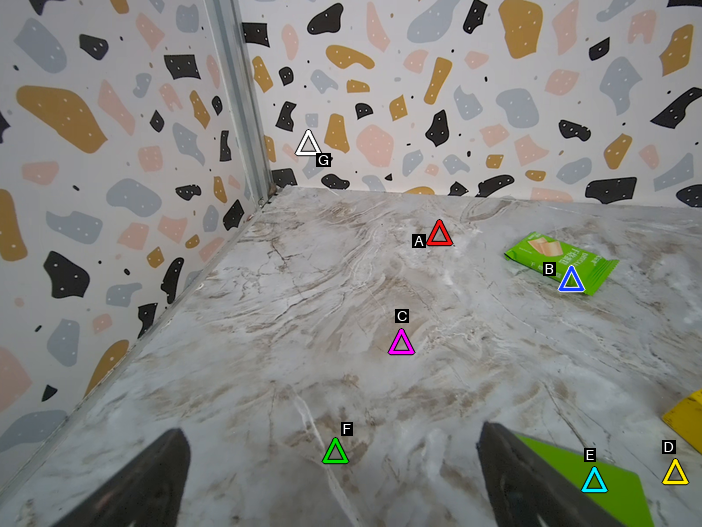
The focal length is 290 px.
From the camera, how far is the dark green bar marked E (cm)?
It's 16.0 cm away.
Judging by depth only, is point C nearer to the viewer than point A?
Yes
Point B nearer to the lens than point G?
Yes
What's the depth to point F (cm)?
Its depth is about 18.8 cm.
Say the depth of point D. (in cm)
It's 17.6 cm away.
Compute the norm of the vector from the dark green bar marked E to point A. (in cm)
26.3 cm or so.
